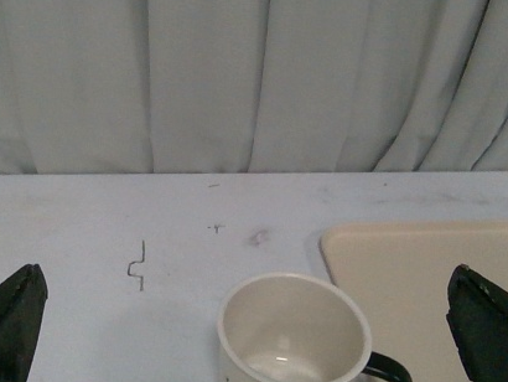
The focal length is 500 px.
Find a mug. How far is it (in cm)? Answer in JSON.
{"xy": [295, 336], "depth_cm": 37.7}
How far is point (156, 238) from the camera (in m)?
0.514
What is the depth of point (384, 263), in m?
0.480
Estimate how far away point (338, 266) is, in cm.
47.8
